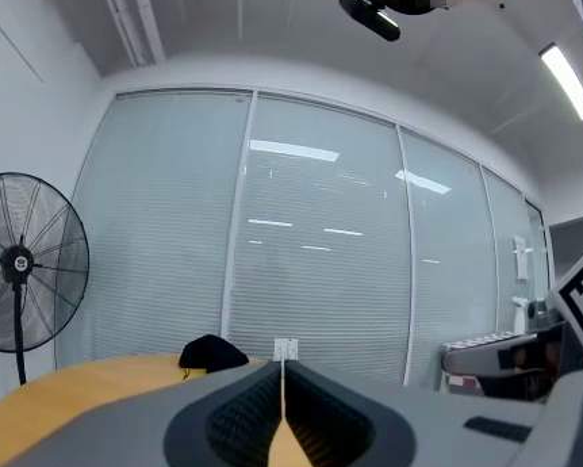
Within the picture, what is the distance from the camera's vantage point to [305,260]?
41.43 inches

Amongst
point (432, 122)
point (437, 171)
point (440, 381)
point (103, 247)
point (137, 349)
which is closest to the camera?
point (137, 349)

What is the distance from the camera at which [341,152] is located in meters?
1.284

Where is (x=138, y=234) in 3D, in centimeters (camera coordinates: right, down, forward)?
(-79.6, -1.5, 91.1)

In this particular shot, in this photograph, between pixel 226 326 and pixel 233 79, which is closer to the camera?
pixel 226 326

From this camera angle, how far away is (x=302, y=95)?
4.363 ft

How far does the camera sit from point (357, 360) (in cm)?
96.1

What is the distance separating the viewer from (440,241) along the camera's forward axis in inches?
50.04

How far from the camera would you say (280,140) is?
1219 mm

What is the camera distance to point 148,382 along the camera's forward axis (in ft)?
1.354

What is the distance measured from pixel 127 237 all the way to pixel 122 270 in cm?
17.4

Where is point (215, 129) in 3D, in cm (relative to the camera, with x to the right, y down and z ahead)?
(-45.2, -65.1, 115.9)

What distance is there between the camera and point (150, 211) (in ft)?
3.133

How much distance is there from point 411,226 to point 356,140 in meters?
0.686

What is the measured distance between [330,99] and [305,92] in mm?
189

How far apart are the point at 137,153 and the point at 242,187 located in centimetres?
69.9

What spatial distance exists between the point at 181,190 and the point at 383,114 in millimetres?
1538

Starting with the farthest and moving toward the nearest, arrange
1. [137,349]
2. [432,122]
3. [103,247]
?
1. [432,122]
2. [103,247]
3. [137,349]

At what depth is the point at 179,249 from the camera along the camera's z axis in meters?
0.938

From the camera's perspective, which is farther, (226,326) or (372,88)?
(372,88)

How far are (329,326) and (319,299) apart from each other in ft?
0.508

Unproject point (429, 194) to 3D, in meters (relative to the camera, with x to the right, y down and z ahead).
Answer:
(1.008, -0.312, 1.357)

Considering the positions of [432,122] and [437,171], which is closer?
[437,171]
